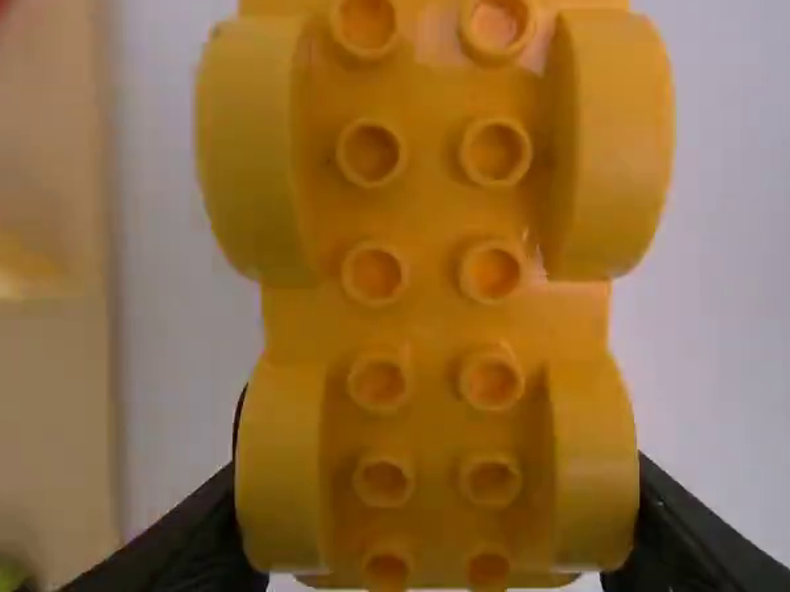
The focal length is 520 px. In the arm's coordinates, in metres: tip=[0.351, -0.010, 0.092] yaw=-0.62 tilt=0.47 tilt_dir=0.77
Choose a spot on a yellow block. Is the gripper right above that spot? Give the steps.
Yellow block: at (432, 214)
Spot straight below the gripper: (436, 467)
Error right in the picture ~ -0.003 m
Error up in the picture ~ 0.043 m
Picture right, in the arm's axes = (cos(yaw), sin(yaw)) = (cos(-0.62), sin(-0.62)) = (0.814, -0.581)
Picture up, in the arm's axes = (-sin(yaw), cos(yaw)) = (0.581, 0.814)
Move = error right * picture right + error up * picture up = -0.003 * (0.814, -0.581) + 0.043 * (0.581, 0.814) = (0.023, 0.037) m
Goal = tip + move = (0.351, -0.010) + (0.023, 0.037) = (0.374, 0.027) m
Distance to move = sqrt(0.023**2 + 0.037**2) = 0.044 m
Lined up (within 0.02 m)? 0.044 >= 0.02, so no
